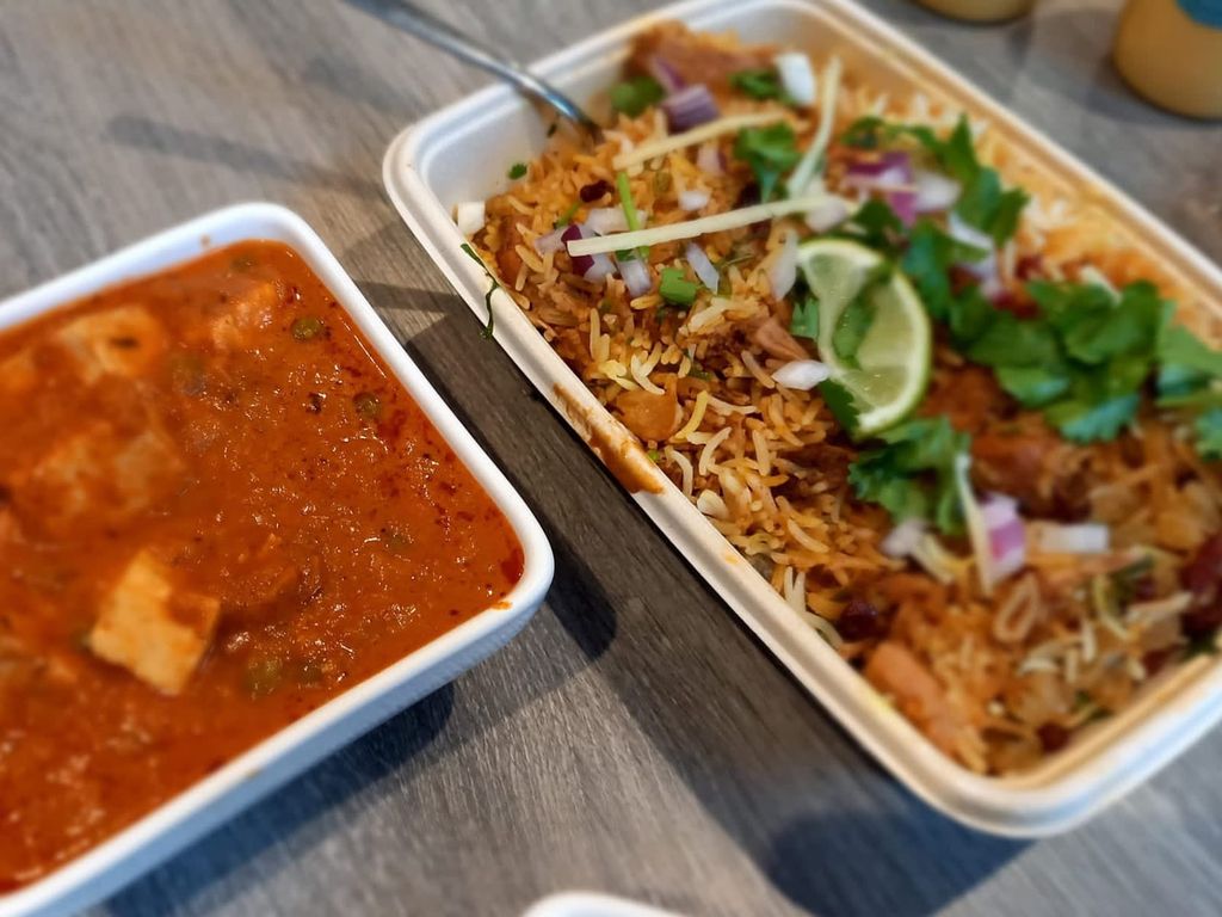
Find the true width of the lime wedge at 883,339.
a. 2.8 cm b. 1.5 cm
a. 2.8 cm
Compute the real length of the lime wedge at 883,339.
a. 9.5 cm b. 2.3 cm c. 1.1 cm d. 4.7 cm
d. 4.7 cm
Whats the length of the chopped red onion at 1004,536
1.8 cm
